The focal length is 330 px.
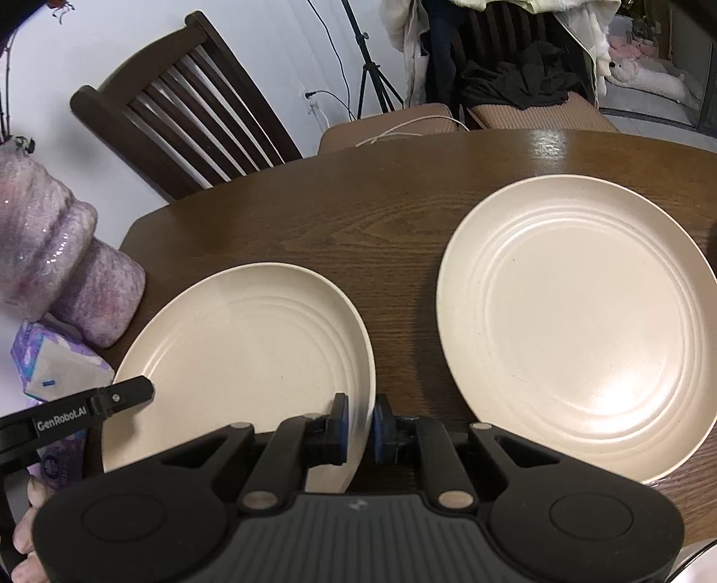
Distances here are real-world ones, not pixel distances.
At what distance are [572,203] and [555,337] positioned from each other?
0.333 feet

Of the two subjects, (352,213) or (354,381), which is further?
(352,213)

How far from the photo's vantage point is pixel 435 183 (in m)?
0.26

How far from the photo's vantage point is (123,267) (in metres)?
0.29

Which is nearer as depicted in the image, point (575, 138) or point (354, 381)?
point (354, 381)

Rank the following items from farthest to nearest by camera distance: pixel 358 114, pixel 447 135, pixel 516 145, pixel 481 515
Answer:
1. pixel 358 114
2. pixel 447 135
3. pixel 516 145
4. pixel 481 515

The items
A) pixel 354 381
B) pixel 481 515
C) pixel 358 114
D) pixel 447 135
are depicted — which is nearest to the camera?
pixel 481 515

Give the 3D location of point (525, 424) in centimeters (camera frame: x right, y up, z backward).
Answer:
(8.4, -5.0, -14.8)

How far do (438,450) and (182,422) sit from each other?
166 mm

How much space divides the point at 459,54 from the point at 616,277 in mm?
885

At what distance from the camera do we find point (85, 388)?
24.1 cm

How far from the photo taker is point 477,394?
0.15m

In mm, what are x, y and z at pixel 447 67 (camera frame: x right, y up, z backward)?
(241, 705, -691)

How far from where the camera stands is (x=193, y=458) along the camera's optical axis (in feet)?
0.23

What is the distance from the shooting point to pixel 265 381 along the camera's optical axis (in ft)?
0.60

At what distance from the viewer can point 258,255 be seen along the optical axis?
0.917 feet

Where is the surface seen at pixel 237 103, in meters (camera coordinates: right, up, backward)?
(-0.283, 0.510, -0.610)

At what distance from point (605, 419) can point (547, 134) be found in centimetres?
26.2

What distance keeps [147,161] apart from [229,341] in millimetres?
446

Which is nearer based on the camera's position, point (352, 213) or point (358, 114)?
point (352, 213)

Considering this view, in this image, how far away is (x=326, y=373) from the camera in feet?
0.56

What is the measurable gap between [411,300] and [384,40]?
1302 mm

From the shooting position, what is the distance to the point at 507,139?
256mm
